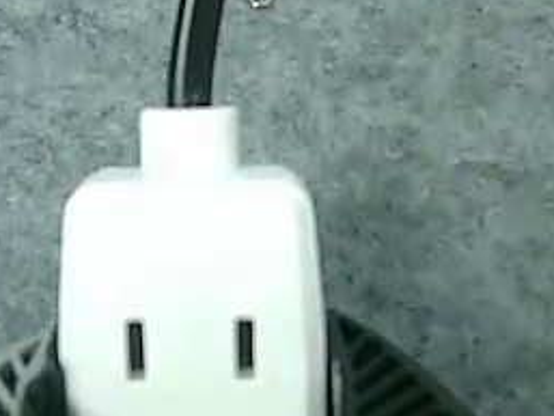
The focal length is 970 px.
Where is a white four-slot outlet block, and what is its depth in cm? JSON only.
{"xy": [188, 270], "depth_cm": 10.8}
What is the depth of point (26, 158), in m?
0.196
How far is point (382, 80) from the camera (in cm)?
20.7
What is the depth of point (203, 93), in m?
0.121
